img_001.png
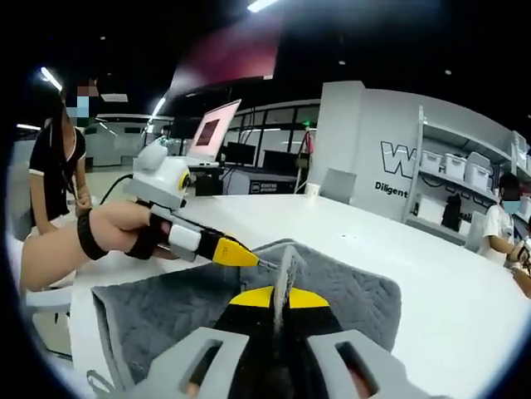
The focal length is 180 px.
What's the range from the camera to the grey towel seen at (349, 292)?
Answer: The grey towel seen at (349, 292) appears at a camera distance of 0.21 m.
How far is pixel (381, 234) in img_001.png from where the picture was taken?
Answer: Pixel (381, 234) in img_001.png appears at a camera distance of 0.55 m.
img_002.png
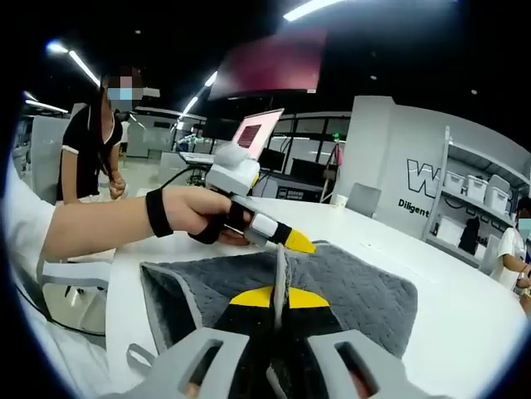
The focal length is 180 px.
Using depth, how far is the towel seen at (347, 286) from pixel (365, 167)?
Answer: The segment joining the towel seen at (347, 286) and pixel (365, 167) has a length of 2.60 m.
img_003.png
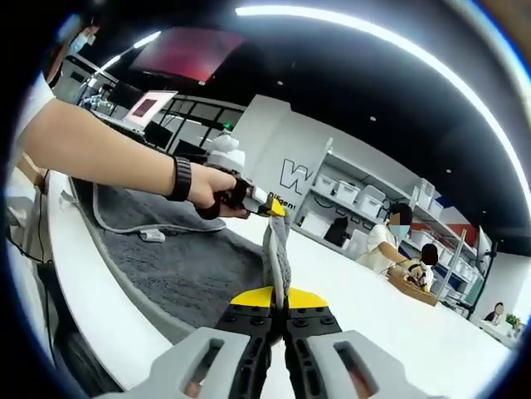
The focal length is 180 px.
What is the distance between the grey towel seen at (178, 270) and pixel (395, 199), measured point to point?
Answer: The grey towel seen at (178, 270) and pixel (395, 199) are 3.01 m apart.
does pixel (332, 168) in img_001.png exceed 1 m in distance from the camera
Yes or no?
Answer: Yes
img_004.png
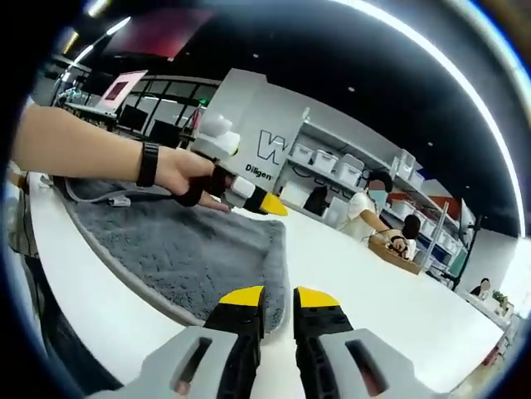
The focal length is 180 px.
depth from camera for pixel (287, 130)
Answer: Pixel (287, 130) has a depth from the camera of 2.76 m.
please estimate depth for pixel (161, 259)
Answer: The estimated depth of pixel (161, 259) from the camera is 0.14 m.
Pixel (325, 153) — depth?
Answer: The image puts pixel (325, 153) at a depth of 2.15 m.
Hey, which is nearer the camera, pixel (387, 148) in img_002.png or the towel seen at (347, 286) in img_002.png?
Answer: Between the towel seen at (347, 286) in img_002.png and pixel (387, 148) in img_002.png, the nearer to the camera turns out to be the towel seen at (347, 286) in img_002.png.
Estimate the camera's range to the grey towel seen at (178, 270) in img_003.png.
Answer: The range from the camera to the grey towel seen at (178, 270) in img_003.png is 0.16 m.
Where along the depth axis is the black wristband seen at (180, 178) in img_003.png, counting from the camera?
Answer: The black wristband seen at (180, 178) in img_003.png sits 0.19 m from the camera.
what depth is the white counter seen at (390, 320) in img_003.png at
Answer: Seen from the camera, the white counter seen at (390, 320) in img_003.png lies at a depth of 0.27 m.
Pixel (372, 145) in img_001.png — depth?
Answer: Measured from the camera, pixel (372, 145) in img_001.png is 2.28 m away.
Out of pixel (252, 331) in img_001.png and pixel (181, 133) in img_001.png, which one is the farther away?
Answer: Between pixel (252, 331) in img_001.png and pixel (181, 133) in img_001.png, the more distant from the lens is pixel (181, 133) in img_001.png.
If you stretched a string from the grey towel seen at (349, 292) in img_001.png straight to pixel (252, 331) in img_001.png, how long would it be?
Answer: The distance separating the grey towel seen at (349, 292) in img_001.png and pixel (252, 331) in img_001.png is roughly 0.20 m.
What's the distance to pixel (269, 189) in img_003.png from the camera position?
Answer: The distance from the camera to pixel (269, 189) in img_003.png is 2.95 m.
